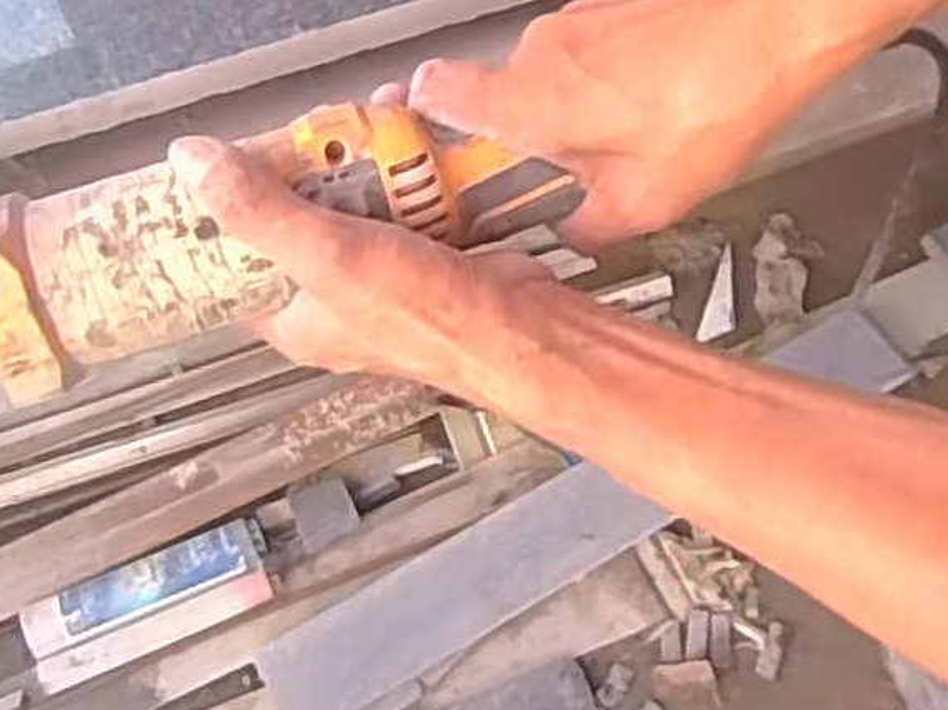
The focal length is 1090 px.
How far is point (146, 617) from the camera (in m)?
1.090
